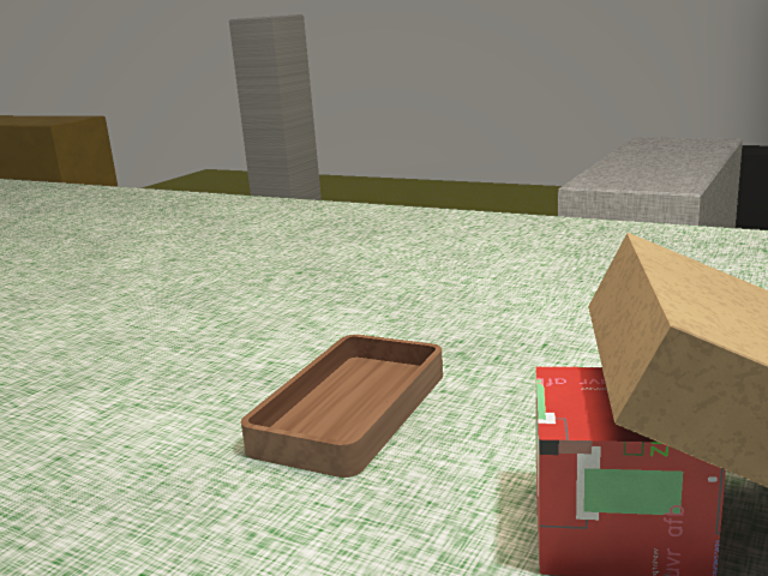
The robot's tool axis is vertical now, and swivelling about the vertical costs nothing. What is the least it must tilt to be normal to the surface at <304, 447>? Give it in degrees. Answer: Around 90 degrees.
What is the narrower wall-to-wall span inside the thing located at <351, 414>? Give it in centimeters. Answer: Around 5.4 cm.
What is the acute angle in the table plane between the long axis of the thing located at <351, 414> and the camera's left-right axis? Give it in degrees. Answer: Around 65 degrees.
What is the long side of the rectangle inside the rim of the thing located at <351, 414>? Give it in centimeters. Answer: Around 10.5 cm.
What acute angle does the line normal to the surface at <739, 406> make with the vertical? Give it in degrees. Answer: Around 90 degrees.
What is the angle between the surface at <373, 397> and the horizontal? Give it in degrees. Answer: Around 0 degrees.
